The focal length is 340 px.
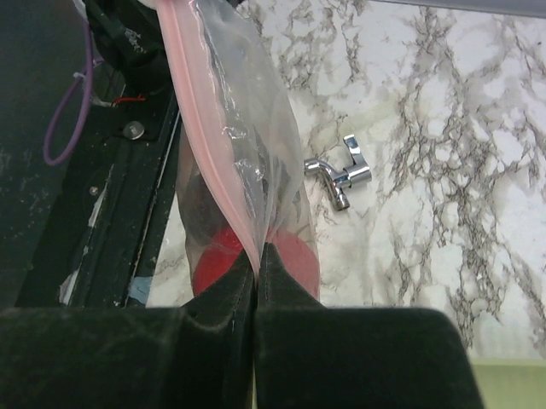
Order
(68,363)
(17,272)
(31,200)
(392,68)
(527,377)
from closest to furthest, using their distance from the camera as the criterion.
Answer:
(68,363), (527,377), (17,272), (31,200), (392,68)

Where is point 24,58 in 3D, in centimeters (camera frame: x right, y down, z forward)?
(-39.9, -23.6, 52.6)

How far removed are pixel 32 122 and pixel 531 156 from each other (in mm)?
720

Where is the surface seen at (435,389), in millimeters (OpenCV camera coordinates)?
(14, 16, 29)

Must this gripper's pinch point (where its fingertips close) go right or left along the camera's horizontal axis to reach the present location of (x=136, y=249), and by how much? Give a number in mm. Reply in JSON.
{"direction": "left", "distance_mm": 171}

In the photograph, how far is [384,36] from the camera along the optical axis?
1.799 feet

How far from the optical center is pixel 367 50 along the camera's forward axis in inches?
21.14

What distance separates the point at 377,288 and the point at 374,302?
0.059 feet

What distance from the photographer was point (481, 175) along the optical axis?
18.05 inches

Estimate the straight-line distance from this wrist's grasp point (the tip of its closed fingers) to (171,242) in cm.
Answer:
30.2

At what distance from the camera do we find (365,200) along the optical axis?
1.459ft

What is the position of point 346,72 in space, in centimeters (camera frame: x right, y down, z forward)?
(11.2, -21.0, 52.1)

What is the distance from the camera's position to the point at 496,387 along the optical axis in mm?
363

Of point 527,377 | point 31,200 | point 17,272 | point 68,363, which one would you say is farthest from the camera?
point 31,200

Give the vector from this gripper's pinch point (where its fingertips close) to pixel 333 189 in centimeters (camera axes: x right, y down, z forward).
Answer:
(8.1, -4.1, 28.6)

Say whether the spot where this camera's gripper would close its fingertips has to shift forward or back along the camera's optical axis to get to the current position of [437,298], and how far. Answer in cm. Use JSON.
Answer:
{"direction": "forward", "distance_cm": 25.1}

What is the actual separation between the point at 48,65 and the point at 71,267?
33.5cm

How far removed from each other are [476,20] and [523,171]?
28.6 cm

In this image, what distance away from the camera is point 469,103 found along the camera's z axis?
50.2cm

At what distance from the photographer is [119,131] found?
478mm

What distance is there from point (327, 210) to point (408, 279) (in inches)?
5.14

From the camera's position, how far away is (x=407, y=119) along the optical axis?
19.31 inches

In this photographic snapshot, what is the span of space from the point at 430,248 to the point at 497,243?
3.51 inches

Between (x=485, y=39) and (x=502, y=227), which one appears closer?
(x=502, y=227)

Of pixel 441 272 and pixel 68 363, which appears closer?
pixel 68 363

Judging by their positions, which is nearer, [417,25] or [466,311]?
[466,311]

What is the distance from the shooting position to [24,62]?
524 millimetres
